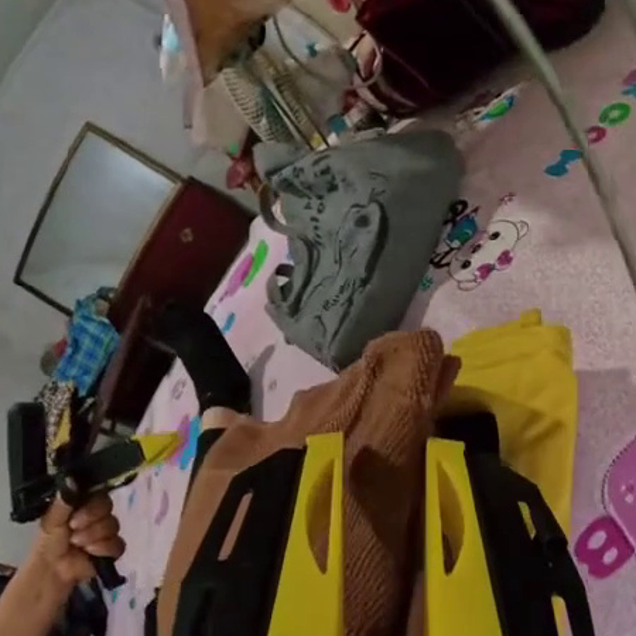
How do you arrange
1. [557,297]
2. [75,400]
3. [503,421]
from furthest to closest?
1. [75,400]
2. [557,297]
3. [503,421]

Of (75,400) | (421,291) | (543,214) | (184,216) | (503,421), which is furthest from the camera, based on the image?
(184,216)

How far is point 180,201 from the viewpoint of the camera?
12.907 ft

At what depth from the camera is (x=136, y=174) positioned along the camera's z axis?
4.210m

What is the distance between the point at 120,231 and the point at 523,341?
4.885m

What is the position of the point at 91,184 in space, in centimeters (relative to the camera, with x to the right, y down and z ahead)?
(-253.4, -162.0, 416.8)

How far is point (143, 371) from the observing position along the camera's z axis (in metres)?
3.399

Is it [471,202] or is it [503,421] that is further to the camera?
[471,202]

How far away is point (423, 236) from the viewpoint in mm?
573

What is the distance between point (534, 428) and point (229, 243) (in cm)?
406.4

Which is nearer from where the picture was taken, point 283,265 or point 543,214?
point 543,214

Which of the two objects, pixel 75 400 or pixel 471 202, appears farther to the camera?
pixel 75 400

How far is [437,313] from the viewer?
525 millimetres

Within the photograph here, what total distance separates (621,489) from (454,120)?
0.780 metres

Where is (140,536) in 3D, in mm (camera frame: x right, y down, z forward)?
(-650, 704, 1184)

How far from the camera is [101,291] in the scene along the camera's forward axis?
4.317 metres

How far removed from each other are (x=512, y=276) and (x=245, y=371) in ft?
1.963

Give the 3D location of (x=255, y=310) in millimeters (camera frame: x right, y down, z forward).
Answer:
(-170, -25, 1105)

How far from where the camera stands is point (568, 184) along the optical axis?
0.468 metres

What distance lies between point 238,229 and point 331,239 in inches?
139.27

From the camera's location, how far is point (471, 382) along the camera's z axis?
1.007 feet

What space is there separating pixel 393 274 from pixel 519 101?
453mm

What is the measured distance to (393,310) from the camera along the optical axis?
565 millimetres
